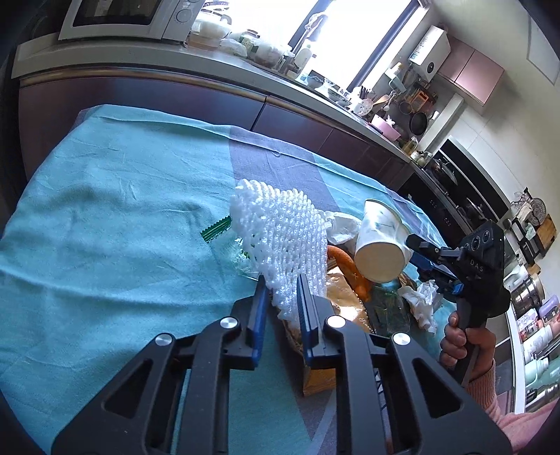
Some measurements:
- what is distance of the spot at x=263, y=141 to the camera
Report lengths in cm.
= 34.0
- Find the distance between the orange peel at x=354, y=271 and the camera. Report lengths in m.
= 0.204
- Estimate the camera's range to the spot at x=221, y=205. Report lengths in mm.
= 205
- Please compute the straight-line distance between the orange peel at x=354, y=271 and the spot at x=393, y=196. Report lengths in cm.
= 42.5
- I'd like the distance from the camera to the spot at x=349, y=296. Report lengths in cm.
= 16.3
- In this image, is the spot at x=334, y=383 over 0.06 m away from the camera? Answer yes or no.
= Yes
